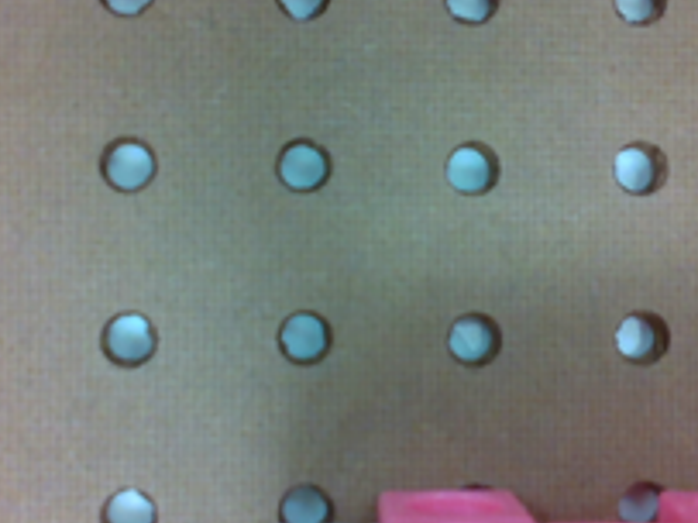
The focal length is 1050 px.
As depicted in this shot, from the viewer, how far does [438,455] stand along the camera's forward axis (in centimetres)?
15.5

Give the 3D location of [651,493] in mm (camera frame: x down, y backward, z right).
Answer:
(35, -160, 46)

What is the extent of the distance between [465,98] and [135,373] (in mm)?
63

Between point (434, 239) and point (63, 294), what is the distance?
5.4 centimetres

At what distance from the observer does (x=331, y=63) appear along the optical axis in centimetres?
15.5

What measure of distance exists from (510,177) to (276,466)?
0.055 metres

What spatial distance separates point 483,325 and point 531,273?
0.011 meters

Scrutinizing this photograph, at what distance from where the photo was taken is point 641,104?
15.9cm

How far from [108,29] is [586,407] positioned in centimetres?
8.9

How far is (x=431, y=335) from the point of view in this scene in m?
0.156

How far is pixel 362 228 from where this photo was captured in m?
0.155

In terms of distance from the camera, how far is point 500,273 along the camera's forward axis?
157 millimetres

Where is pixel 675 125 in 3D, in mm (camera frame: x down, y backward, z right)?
(-20, -159, 49)

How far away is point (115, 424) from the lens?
0.500 ft

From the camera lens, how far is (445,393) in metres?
0.156

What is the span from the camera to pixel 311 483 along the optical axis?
154 millimetres

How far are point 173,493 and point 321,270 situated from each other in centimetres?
3.9

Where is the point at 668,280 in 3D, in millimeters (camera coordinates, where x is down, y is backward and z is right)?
(3, -159, 48)
